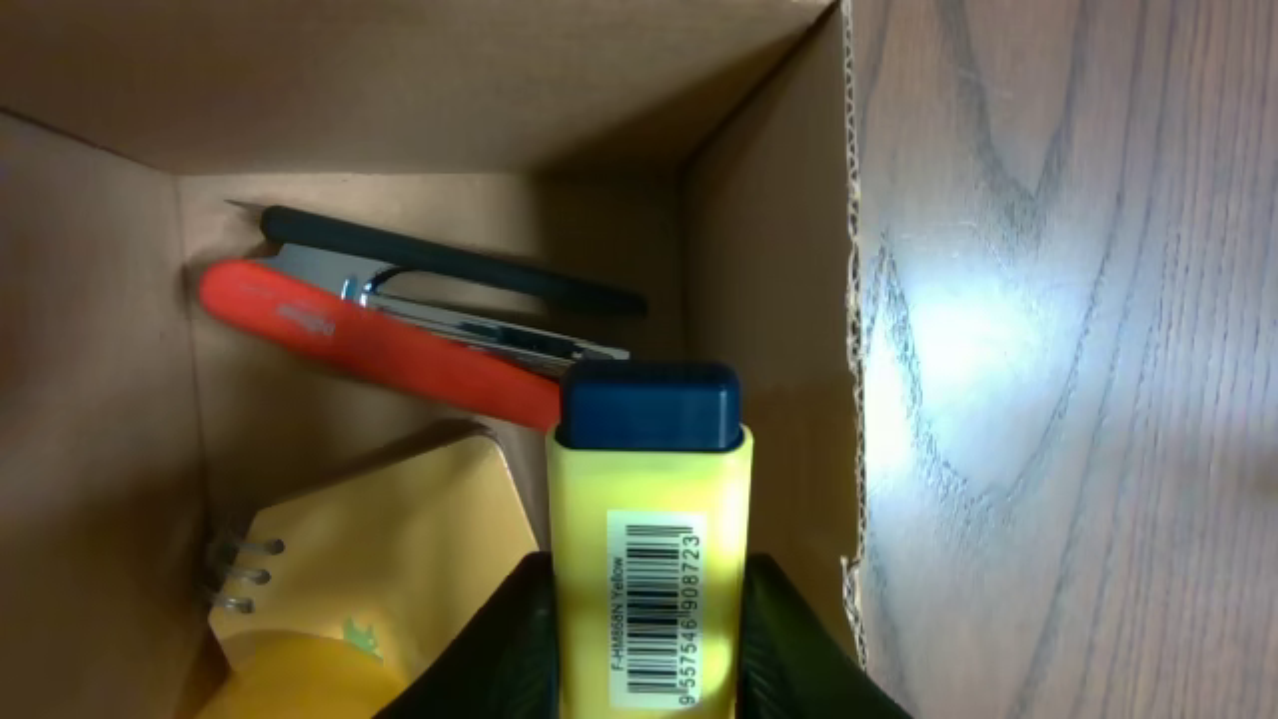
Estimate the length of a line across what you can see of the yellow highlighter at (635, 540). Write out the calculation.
Physical span ≈ 2.4 cm
Edges: (554, 540), (745, 540)
Apparent span = 745 - 554 = 191 px
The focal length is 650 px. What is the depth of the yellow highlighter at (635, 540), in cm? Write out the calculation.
Depth = focal length · physical span / apparent span = 650 · 2.4 / 191 = 8.2 cm
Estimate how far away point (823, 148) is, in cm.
9.1
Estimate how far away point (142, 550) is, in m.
0.14
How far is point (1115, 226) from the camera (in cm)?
20.5
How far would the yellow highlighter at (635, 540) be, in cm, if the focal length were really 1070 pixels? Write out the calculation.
Depth = focal length · physical span / apparent span = 1070 · 2.4 / 191 = 13.4 cm
